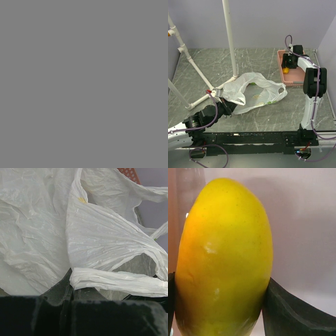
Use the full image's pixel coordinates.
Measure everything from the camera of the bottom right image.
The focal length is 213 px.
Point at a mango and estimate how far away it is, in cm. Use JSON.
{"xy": [223, 267], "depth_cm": 9.8}
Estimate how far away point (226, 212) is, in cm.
9.6
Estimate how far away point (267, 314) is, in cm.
11.6
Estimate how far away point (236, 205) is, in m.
0.098
